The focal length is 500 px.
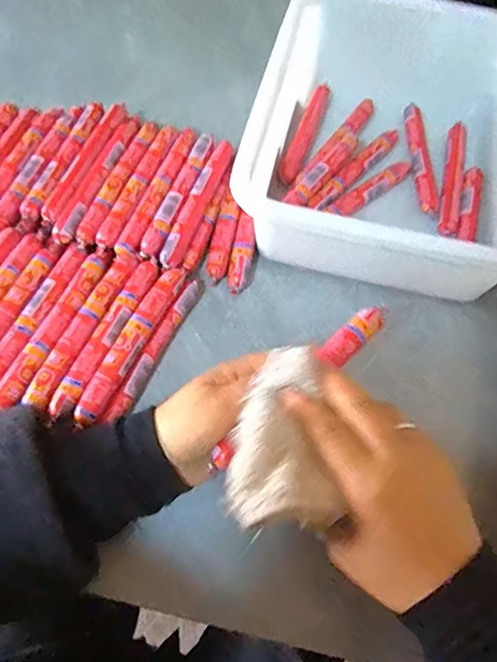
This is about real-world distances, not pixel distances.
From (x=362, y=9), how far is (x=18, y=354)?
0.474 m

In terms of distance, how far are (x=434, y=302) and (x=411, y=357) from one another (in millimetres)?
59

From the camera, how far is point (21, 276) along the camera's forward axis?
0.419 metres

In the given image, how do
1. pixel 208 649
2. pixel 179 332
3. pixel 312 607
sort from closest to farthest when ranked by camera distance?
pixel 312 607 < pixel 179 332 < pixel 208 649

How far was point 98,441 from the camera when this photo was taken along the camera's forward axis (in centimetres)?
33.9

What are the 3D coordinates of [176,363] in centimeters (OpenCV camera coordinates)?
(-6.2, 2.8, 42.6)

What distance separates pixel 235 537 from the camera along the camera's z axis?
36.9cm

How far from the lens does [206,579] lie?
358 mm

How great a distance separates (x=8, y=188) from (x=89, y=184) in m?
0.073

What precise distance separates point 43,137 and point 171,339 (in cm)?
24.6

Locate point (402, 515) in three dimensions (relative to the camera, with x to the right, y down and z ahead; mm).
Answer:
(78, 94, 253)

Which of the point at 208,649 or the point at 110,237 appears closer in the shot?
the point at 110,237

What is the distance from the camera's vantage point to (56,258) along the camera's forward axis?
43.2 centimetres

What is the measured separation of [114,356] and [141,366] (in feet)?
0.092

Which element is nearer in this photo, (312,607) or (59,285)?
(312,607)

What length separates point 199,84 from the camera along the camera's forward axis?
613 mm

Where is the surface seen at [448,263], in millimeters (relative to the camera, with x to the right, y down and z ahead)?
(153, -52, 379)

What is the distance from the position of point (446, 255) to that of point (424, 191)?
149mm

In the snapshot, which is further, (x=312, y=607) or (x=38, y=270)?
(x=38, y=270)

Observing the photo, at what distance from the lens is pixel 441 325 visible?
0.449m

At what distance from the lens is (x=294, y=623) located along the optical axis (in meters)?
0.351

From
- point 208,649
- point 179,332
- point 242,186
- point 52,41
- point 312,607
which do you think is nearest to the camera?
point 312,607

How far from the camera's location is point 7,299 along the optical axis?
1.341 ft
